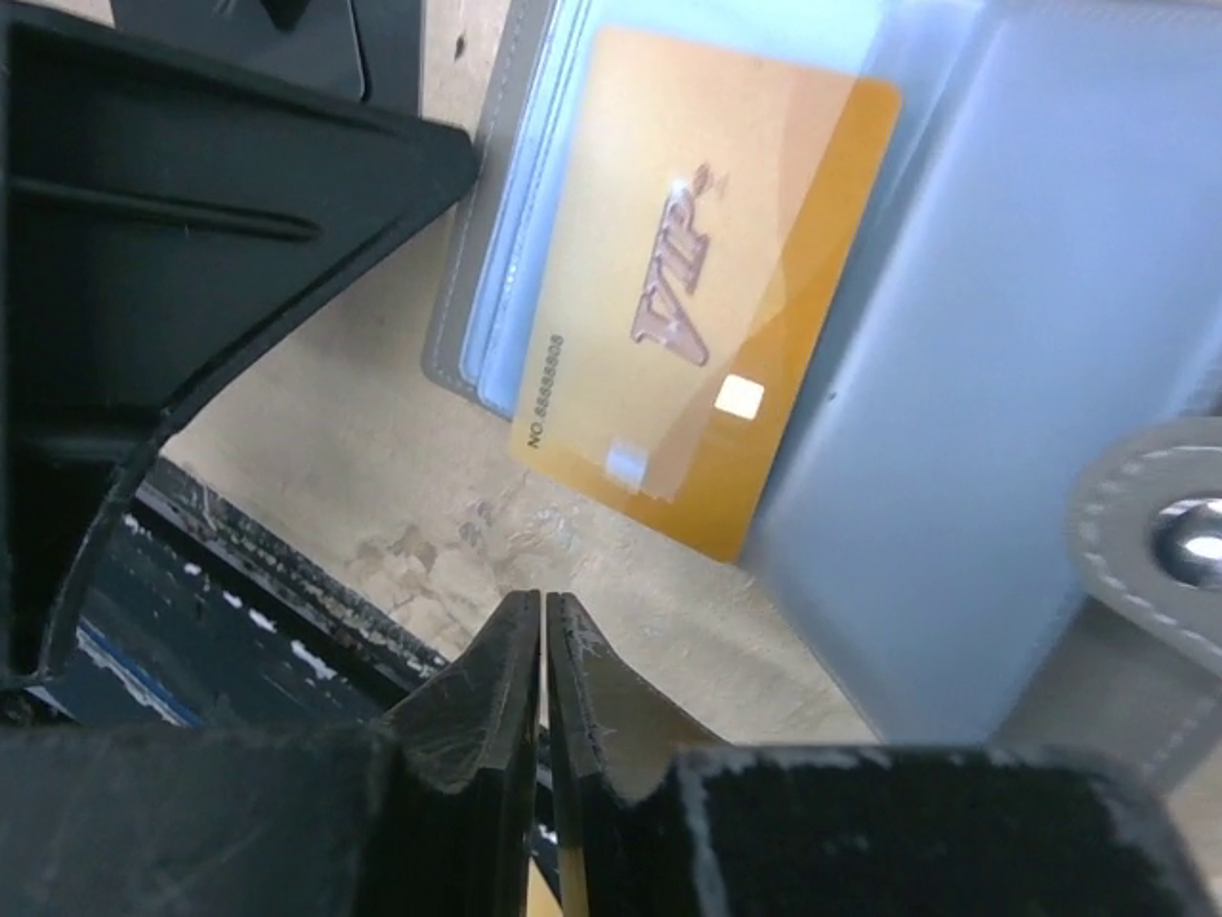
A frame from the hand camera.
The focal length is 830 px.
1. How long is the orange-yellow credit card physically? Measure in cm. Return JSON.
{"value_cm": 8.5}
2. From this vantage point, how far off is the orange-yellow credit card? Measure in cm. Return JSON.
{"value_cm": 13.7}
